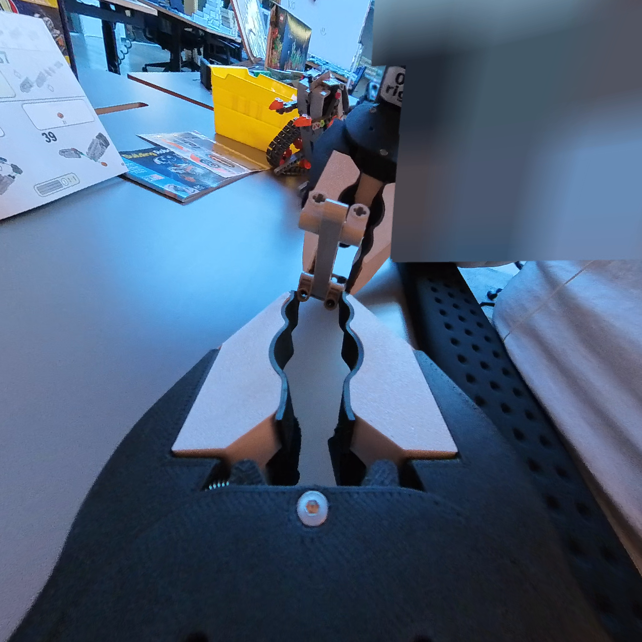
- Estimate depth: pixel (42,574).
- Approximately 4.1 inches.
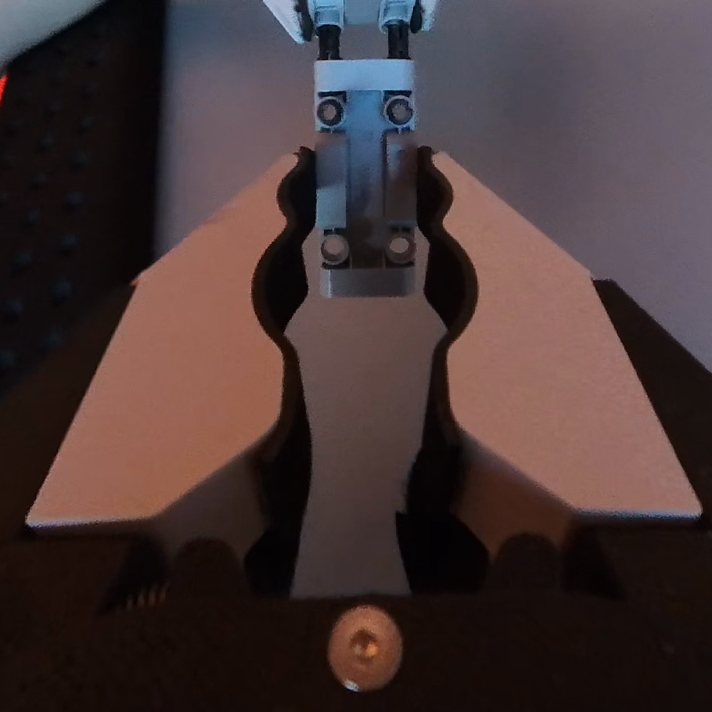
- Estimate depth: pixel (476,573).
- Approximately 7.0 inches.
